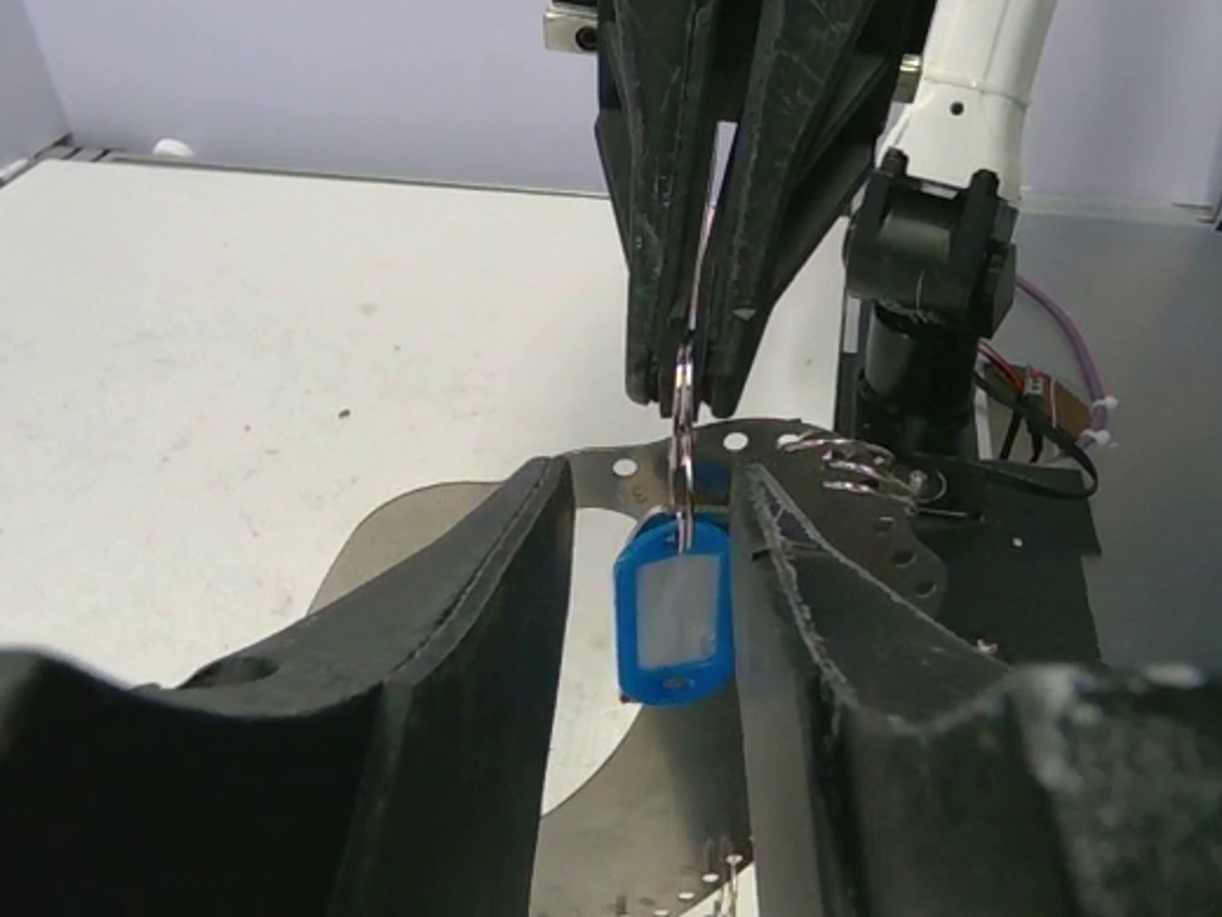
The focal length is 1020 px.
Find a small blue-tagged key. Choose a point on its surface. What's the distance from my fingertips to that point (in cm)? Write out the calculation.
Where the fingertips would meet: pixel (647, 481), depth ≈ 14.9 cm
Small blue-tagged key: pixel (670, 577), depth ≈ 16.6 cm
Forward = object depth - fingertip depth = 16.6 - 14.9 = 1.7 cm
Right of the fingertips ≈ 0.3 cm
Down from the fingertips ≈ 1.8 cm
Straight-line distance = sqrt(forward^2 + right^2 + down^2) = sqrt(1.7^2 + 0.3^2 + 1.8^2) = 2.5 cm
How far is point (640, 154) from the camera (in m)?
0.165
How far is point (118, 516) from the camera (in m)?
0.539
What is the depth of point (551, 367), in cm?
64.4
